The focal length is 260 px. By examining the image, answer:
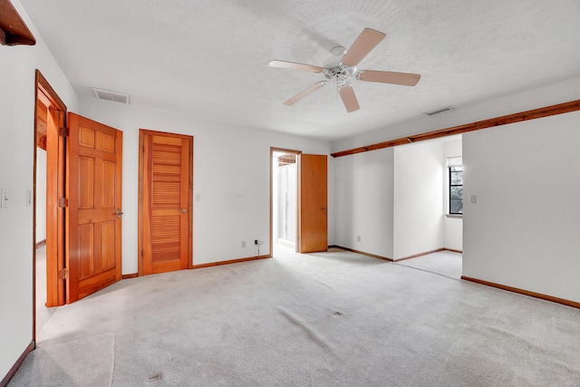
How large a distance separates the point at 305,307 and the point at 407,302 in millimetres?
1158

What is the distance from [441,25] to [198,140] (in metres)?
3.50

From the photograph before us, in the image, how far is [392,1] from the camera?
5.53 feet

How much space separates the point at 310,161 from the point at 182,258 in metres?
3.10

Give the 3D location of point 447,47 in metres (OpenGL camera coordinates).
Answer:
(1.32, 1.23, -2.21)

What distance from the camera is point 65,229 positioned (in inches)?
110

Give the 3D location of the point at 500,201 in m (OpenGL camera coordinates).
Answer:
(2.72, -0.11, -3.38)

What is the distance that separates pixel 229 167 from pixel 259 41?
105 inches

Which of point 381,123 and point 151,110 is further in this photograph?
point 381,123

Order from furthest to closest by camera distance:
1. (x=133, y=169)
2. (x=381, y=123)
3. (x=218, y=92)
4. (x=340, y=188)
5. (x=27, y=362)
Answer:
(x=340, y=188), (x=381, y=123), (x=133, y=169), (x=218, y=92), (x=27, y=362)

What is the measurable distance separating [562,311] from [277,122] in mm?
4226

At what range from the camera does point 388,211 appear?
189 inches

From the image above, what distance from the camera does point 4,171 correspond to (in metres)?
1.61

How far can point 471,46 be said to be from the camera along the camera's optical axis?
2.20 m

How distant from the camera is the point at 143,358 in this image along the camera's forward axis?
6.18ft

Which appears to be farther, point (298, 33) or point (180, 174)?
point (180, 174)

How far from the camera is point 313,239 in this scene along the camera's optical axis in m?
5.54

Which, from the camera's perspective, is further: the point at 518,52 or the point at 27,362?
the point at 518,52

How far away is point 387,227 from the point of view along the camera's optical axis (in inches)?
190

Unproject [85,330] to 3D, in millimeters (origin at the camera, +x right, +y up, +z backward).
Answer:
(-1771, -1186, -2271)

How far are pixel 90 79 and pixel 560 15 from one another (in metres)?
4.21

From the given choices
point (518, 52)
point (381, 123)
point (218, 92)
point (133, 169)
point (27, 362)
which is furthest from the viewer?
point (381, 123)

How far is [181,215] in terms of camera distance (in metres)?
4.10
